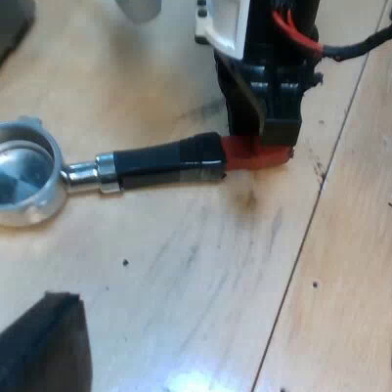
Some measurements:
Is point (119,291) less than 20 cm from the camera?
no
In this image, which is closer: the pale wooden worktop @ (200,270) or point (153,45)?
the pale wooden worktop @ (200,270)
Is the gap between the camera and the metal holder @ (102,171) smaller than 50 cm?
yes
